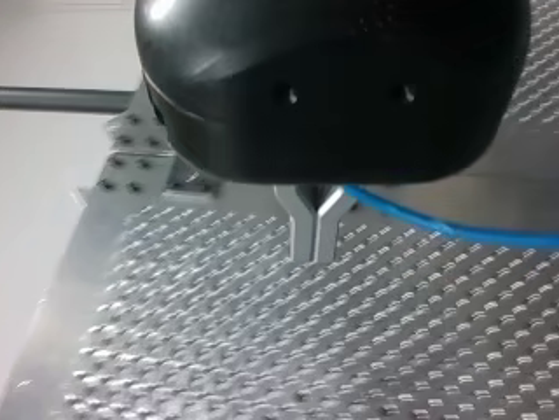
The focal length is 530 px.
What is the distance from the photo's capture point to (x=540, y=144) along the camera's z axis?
485 mm

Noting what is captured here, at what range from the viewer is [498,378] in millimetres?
369

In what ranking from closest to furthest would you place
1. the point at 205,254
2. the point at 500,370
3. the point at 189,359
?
the point at 500,370 < the point at 189,359 < the point at 205,254

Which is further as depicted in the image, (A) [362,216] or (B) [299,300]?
(A) [362,216]

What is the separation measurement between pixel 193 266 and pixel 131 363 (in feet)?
0.304

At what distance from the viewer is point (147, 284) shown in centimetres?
45.1

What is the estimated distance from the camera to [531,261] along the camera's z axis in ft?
1.368

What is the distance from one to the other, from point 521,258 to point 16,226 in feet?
4.292

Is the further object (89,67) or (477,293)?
(89,67)

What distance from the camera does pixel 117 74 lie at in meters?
1.705

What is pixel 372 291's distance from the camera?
42.0 centimetres

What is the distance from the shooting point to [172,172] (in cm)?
51.5

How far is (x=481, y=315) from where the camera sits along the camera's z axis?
0.398 meters

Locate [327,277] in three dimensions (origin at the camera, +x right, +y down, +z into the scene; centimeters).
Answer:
(3.9, 5.5, 43.4)

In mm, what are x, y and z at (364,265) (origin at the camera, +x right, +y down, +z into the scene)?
(70, 45, 436)

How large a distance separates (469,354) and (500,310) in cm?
4.4

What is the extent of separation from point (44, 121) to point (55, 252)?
0.513 m

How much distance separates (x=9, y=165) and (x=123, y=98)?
1073 millimetres

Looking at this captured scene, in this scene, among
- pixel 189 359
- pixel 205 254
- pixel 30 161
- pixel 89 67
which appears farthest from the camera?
pixel 89 67

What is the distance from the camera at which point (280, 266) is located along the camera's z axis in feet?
1.458

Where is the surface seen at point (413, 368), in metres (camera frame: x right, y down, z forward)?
(0.096, 0.114, 0.381)

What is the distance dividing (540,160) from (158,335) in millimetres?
362

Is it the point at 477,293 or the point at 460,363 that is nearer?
the point at 460,363
